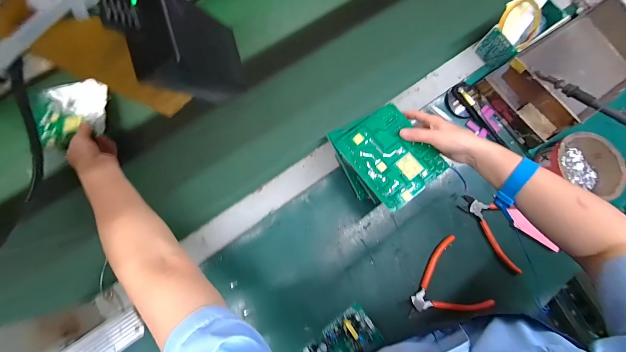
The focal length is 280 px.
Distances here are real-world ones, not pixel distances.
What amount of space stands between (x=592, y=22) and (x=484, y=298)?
0.63 meters

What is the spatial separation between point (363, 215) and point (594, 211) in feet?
0.94

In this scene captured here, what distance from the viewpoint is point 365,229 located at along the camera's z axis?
476mm

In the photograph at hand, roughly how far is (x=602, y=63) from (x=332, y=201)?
0.68 meters

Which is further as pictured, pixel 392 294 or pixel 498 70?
pixel 498 70

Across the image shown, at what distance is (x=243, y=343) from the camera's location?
242mm

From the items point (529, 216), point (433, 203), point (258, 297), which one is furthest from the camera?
point (433, 203)

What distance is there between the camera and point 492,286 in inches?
18.80

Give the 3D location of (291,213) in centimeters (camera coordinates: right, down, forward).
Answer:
(-3.7, 6.5, 47.1)

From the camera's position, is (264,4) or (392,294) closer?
(392,294)

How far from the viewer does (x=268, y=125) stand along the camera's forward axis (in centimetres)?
57.8

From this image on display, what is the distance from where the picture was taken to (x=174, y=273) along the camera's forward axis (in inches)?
11.93

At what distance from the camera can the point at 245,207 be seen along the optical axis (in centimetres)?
46.9

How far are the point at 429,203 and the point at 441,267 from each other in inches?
4.38

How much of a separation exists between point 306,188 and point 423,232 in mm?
218

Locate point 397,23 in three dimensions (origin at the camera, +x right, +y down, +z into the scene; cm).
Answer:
(18.0, -32.6, 58.9)

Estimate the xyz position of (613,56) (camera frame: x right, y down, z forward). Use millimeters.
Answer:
(638, -255, 585)

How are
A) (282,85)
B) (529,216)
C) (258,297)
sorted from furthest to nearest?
(282,85) → (258,297) → (529,216)

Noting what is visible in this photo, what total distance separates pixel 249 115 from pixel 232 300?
34.7 cm

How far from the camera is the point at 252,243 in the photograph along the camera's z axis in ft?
1.50

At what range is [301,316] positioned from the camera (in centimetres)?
43.6

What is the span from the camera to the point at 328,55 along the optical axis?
22.71 inches
